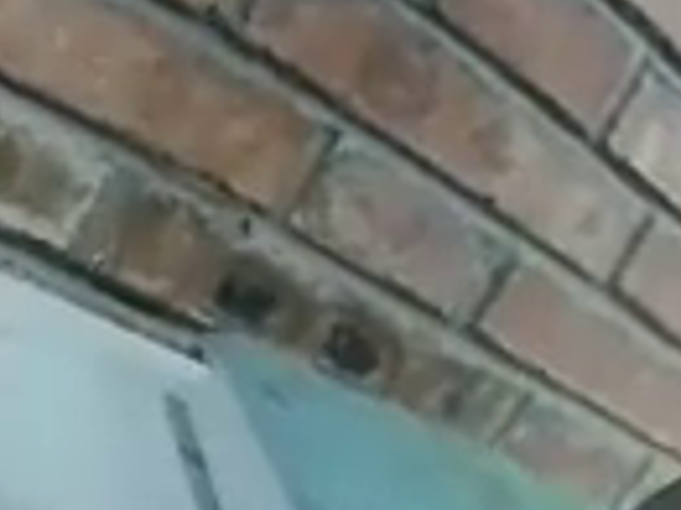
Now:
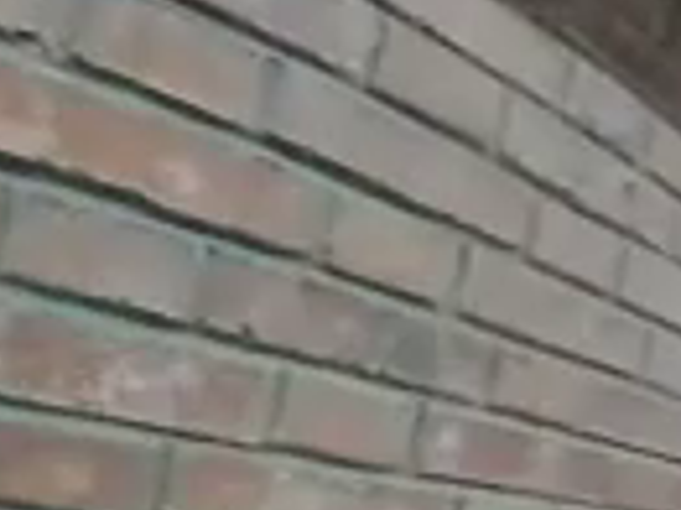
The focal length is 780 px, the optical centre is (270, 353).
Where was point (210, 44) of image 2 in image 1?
out of view
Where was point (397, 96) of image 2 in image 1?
out of view
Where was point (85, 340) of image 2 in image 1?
out of view
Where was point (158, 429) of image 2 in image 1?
out of view
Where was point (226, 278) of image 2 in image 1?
out of view
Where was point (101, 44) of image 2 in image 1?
out of view
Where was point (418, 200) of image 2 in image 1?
out of view
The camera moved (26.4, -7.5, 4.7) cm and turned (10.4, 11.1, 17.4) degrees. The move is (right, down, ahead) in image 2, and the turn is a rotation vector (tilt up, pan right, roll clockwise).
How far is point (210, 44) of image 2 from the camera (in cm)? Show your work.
Same point in image 1: out of view, so can't triangulate
Depth by eye ≈ 42.5 cm
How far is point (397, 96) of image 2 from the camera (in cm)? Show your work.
Same point in image 1: out of view, so can't triangulate
Depth by eye ≈ 49.2 cm
